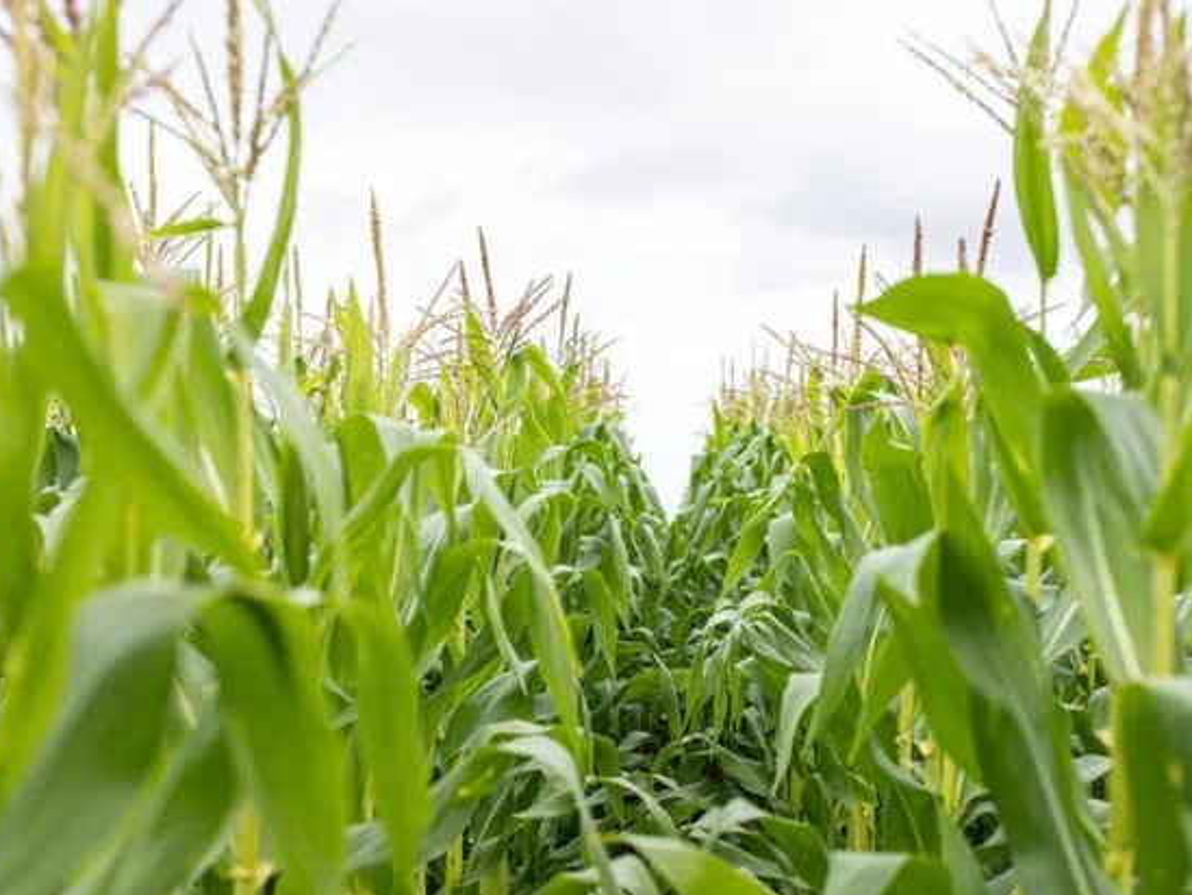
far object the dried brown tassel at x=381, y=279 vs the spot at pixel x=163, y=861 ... The dried brown tassel at x=381, y=279.
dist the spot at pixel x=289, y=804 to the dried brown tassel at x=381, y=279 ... 152 centimeters.
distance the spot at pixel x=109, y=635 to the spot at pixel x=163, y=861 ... 29 centimeters.
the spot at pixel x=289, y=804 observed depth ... 155 centimeters.
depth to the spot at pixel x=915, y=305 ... 193 centimeters.
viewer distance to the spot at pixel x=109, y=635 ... 147 centimeters.
